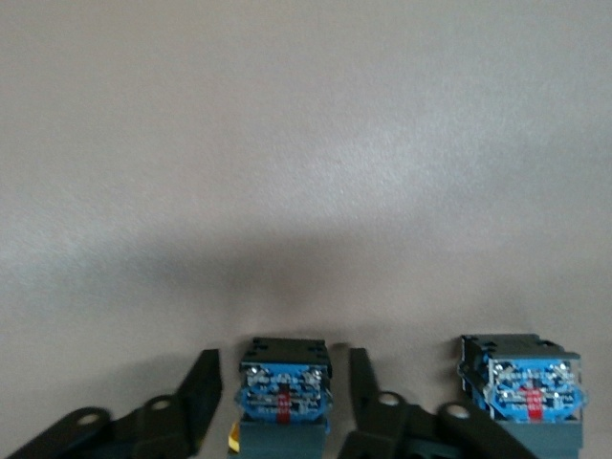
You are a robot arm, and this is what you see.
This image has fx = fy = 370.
For alignment with the button block at [284, 391], what lateral step should the arm take? Use centimetres. Return JSON. Count left as positive.

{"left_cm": -0.2}

Looking at this photo, what's the depth of the button block at [284, 391]? Use centimetres. Return JSON.

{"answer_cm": 13.5}

